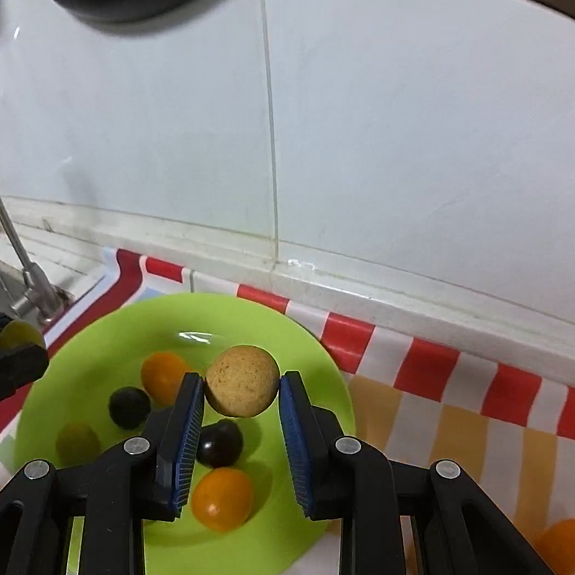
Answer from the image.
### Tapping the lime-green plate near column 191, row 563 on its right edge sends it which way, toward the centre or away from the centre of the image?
away from the centre

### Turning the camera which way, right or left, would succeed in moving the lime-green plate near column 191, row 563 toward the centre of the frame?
left

